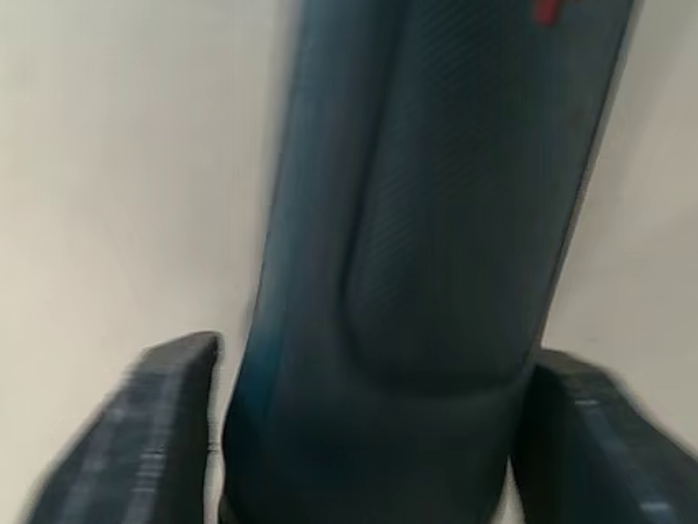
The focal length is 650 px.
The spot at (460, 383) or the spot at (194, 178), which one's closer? spot at (460, 383)
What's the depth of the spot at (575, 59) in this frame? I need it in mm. 64
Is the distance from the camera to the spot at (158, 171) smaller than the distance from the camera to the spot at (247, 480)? No.
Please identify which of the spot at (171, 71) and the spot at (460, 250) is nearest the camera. spot at (460, 250)
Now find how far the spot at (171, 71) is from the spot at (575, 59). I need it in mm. 59
